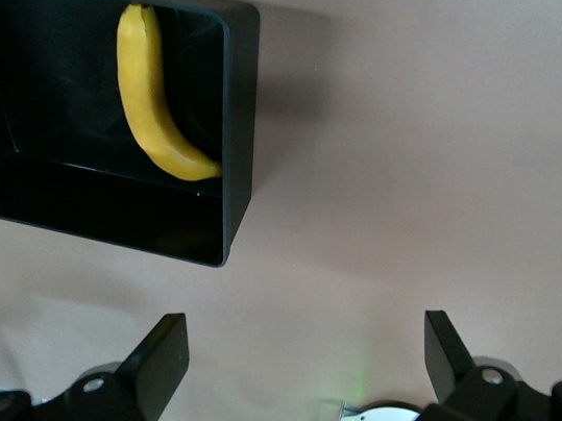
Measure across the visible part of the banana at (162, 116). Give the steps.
Actual size ≈ 16.9 cm
Opposite edges: (120, 17), (189, 180)
Size in the image = sqrt((189 - 120)^2 + (180 - 17)^2) = 177 px
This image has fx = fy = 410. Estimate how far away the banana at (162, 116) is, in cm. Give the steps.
Distance from the camera = focal length * actual size / size in the image = 410 * 16.9 / 177 = 39.1 cm
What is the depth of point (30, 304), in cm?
64.8
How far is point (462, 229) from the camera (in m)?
0.445
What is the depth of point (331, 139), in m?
0.418
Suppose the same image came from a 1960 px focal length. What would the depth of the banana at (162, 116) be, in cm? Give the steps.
Distance from the camera = focal length * actual size / size in the image = 1960 * 16.9 / 177 = 187.1 cm
